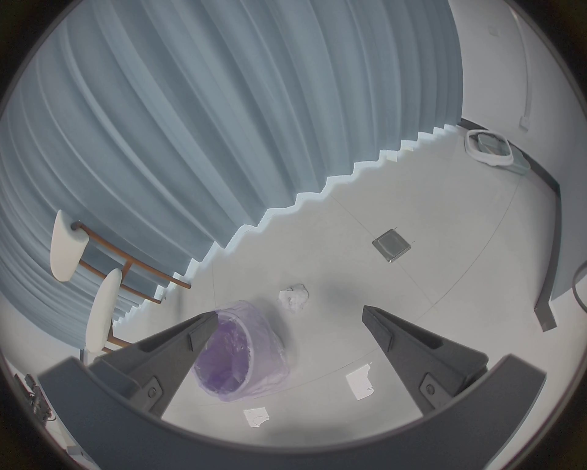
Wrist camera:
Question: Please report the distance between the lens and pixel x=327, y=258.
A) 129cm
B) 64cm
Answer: B

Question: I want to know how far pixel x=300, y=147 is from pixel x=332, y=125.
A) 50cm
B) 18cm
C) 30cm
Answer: B

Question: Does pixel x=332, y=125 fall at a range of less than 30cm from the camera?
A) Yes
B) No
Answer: B

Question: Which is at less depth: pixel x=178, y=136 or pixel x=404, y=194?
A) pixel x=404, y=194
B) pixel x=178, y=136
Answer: B

